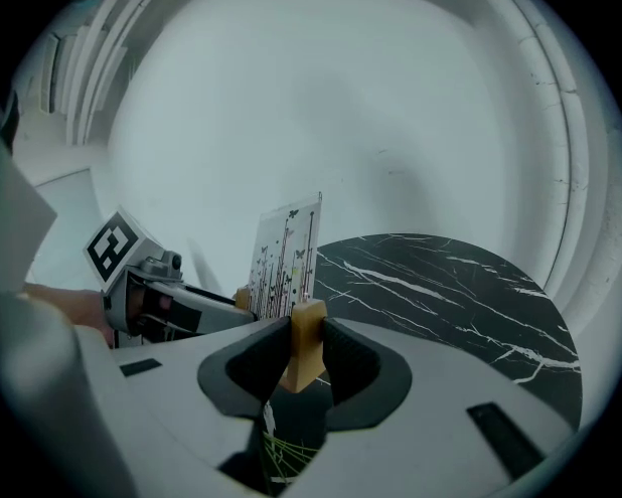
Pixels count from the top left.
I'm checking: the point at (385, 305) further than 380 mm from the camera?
No.
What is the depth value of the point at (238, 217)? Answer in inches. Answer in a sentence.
The z-distance from the camera to the point at (238, 217) is 28 in.
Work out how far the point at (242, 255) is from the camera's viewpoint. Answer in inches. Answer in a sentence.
In this image, the depth of the point at (242, 255) is roughly 31 in.
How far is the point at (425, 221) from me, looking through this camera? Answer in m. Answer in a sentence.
The point at (425, 221) lies at roughly 0.47 m from the camera.
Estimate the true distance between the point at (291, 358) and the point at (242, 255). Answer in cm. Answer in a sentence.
From the point at (291, 358) to the point at (242, 255) it is 78 cm.
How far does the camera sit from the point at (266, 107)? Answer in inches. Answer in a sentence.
Seen from the camera, the point at (266, 107) lies at a depth of 17 in.
